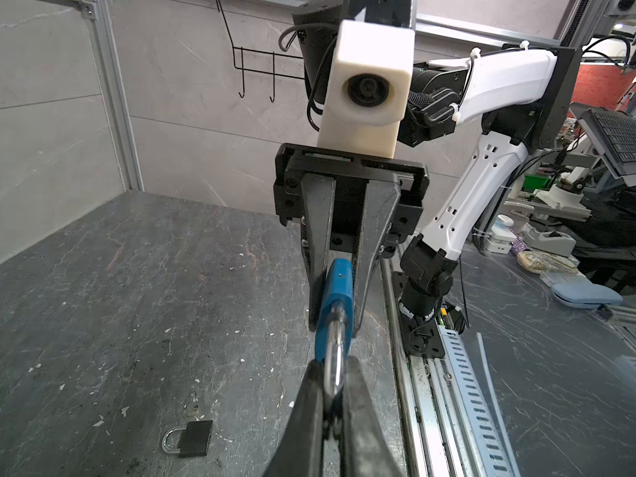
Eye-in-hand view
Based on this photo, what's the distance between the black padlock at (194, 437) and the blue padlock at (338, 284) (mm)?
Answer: 328 mm
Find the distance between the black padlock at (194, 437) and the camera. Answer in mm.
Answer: 330 mm
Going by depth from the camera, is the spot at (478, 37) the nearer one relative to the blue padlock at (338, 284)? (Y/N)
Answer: N
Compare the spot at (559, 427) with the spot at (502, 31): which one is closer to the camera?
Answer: the spot at (559, 427)
